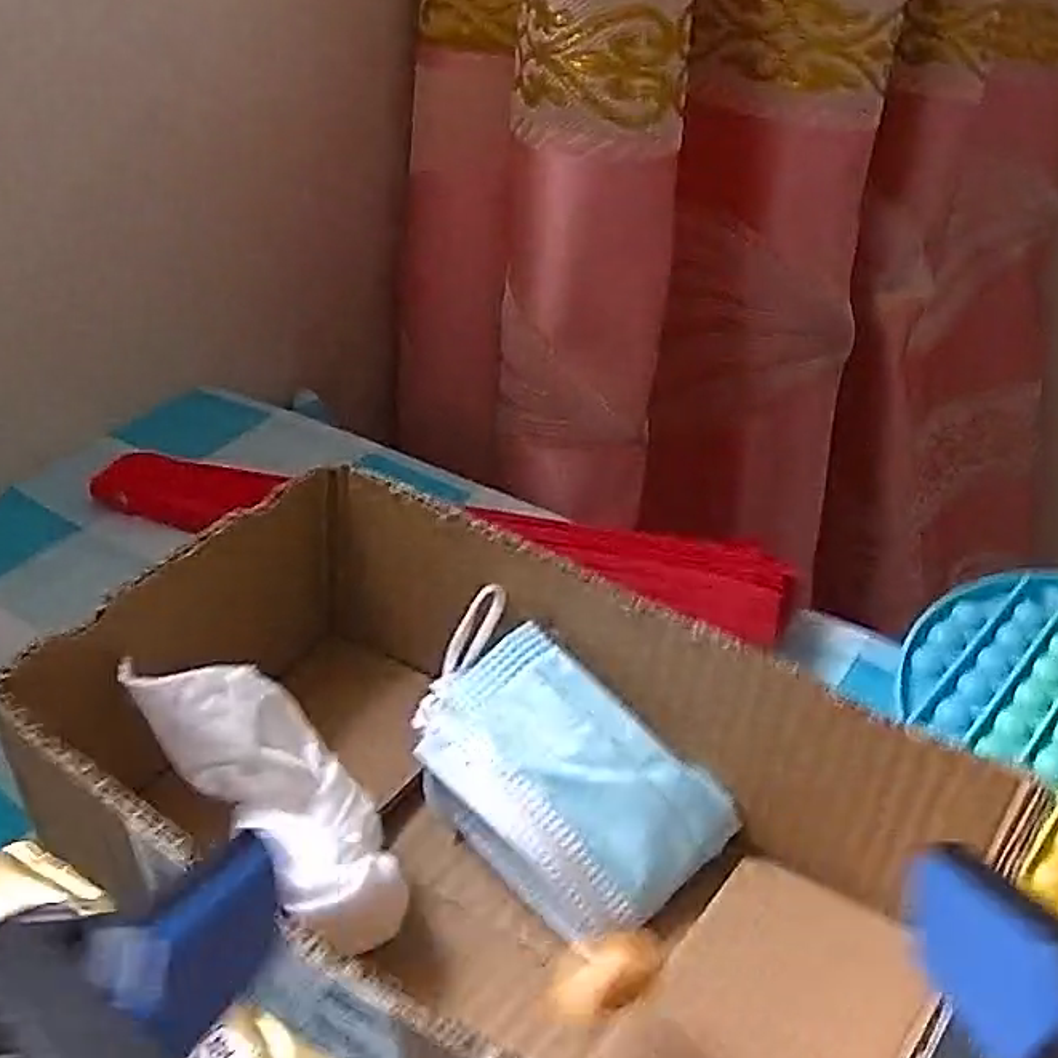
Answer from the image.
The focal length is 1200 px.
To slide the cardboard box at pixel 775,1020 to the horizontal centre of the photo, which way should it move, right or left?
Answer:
left
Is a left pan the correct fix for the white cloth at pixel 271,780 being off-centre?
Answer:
yes
